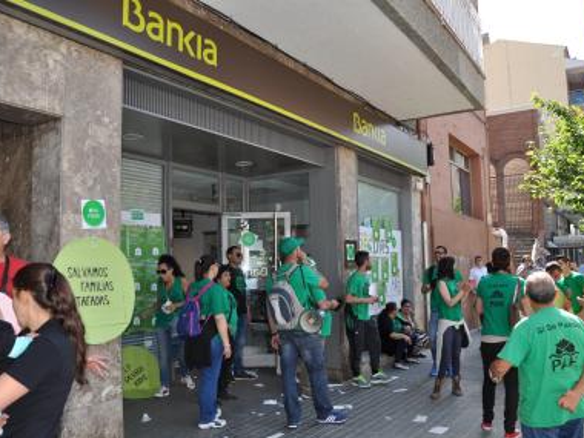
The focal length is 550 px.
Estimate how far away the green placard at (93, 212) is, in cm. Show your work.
Edges: (93, 199), (93, 229)
Real size ≈ 23.1 cm
Size in pixels = 229 - 199 = 30 px
Distance from the camera = focal length · real size / size in pixels = 550 · 23.1 / 30 = 423.5 cm
